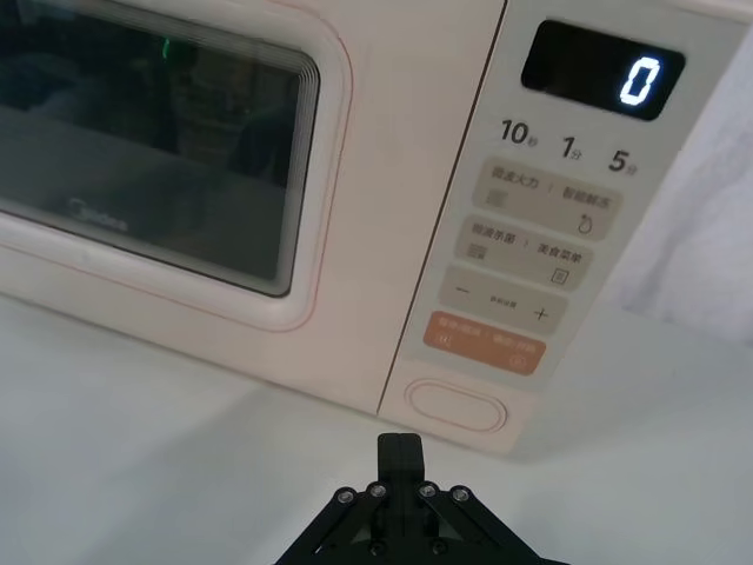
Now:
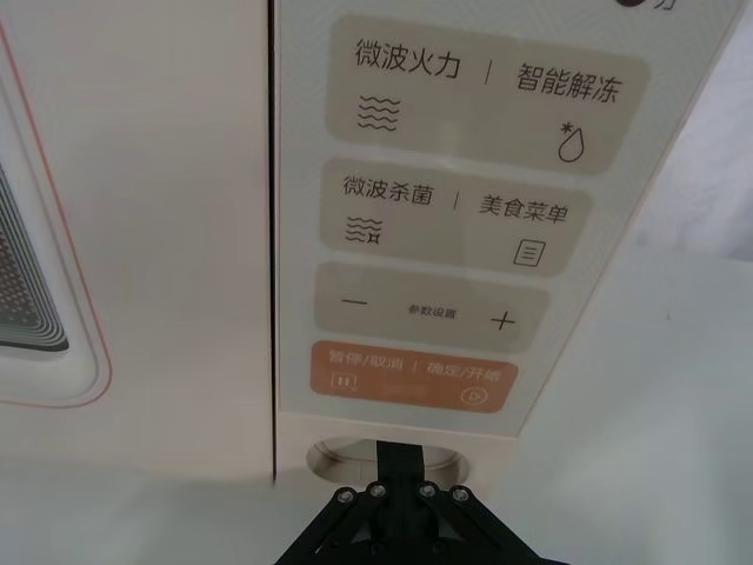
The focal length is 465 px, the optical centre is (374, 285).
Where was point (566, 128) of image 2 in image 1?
[583, 217]
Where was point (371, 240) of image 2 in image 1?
[479, 257]
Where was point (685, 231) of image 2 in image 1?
[706, 318]
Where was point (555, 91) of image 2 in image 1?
[580, 200]
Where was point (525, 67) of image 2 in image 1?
[567, 188]
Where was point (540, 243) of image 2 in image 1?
[566, 271]
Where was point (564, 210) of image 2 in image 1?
[579, 256]
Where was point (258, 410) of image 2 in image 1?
[386, 351]
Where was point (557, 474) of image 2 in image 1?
[564, 458]
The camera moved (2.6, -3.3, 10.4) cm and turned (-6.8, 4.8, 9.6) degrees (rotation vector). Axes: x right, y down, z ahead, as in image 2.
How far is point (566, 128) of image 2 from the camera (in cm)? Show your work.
Same point in image 1: (583, 217)
Lens distortion: small
Without the rotation = (583, 217) rotated by (6.8, -4.8, -9.6) degrees = (525, 132)
Parallax in x = 525 − 566 = -41 px
Pixels from centre = 525 − 374 = 151 px
Depth = (focal length × move right − pixels from centre × move ahead) / parallax = (465 × 2.6 − 151 × 10.4) / (-41) = (1209 − 1570.4) / (-41) = -361.4 / (-41) = 8.8 cm
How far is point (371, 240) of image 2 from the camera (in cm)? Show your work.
Same point in image 1: (479, 257)
Lens distortion: small
Without the rotation = (479, 257) rotated by (6.8, -4.8, -9.6) degrees = (429, 188)
Parallax in x = 429 − 371 = 58 px
Pixels from centre = 429 − 374 = 55 px
Depth = (focal length × move right − pixels from centre × move ahead) / parallax = (465 × 2.6 − 55 × 10.4) / 58 = (1209 − 572) / 58 = 637 / 58 = 11.0 cm
